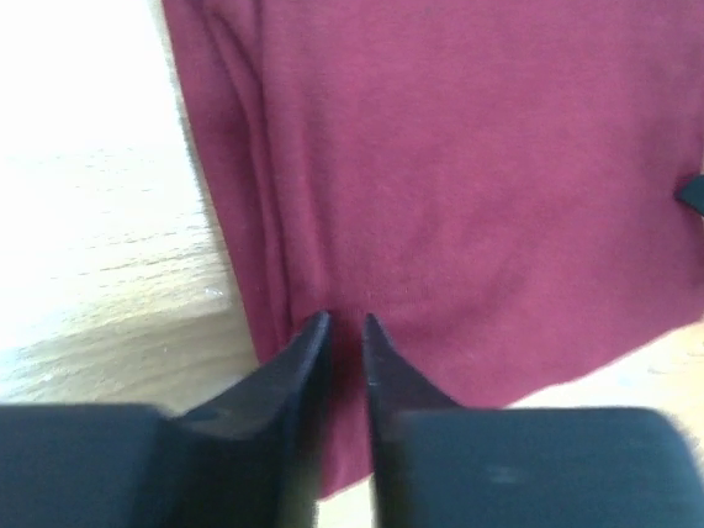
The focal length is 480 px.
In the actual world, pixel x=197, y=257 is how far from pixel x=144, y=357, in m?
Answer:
0.035 m
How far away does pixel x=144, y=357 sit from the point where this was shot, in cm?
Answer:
15.0 cm
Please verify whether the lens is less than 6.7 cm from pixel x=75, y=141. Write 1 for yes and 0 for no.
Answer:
0
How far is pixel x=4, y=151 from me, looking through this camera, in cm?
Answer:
12.5 cm
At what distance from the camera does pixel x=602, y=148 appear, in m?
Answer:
0.203 m
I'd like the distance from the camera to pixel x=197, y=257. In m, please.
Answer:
0.152 m
